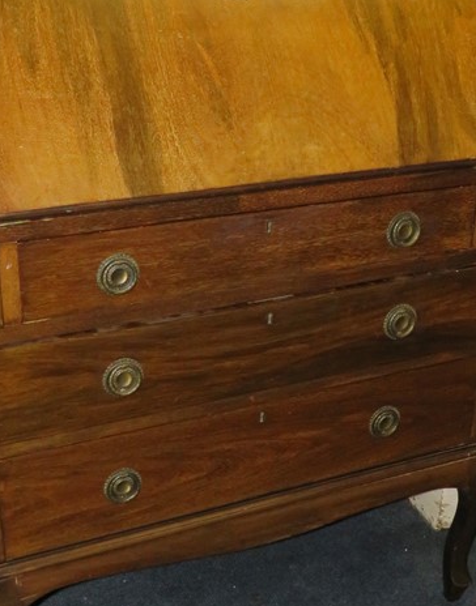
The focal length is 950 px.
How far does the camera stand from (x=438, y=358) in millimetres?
1834

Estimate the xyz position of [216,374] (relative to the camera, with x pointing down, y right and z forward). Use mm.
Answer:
(122, -37, 1630)

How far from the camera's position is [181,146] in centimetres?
148

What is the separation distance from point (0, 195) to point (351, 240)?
612mm

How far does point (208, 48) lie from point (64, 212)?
1.24 ft

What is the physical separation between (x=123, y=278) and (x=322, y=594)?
1.03 metres

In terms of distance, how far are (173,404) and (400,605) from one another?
0.86m

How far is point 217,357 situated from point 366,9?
0.66 meters

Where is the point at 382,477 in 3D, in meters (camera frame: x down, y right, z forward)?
(0.34, 0.28, 1.88)

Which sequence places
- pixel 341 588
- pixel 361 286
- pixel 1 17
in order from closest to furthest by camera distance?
pixel 1 17 → pixel 361 286 → pixel 341 588

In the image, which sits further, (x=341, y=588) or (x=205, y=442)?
(x=341, y=588)

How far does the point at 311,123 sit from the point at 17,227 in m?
0.52

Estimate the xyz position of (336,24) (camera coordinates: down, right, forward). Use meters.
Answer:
(-0.48, 0.17, 1.63)

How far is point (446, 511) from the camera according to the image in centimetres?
237

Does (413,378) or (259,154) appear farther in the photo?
(413,378)

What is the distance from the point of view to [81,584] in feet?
7.12

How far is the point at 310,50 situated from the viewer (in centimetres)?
161

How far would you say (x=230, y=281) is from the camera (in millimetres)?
1569

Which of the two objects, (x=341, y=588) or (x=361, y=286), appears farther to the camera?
(x=341, y=588)

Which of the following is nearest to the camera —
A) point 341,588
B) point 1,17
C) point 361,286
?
point 1,17

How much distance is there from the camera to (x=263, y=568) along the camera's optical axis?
7.28ft

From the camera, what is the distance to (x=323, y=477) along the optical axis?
1.83 m

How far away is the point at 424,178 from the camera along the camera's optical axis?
5.43 feet
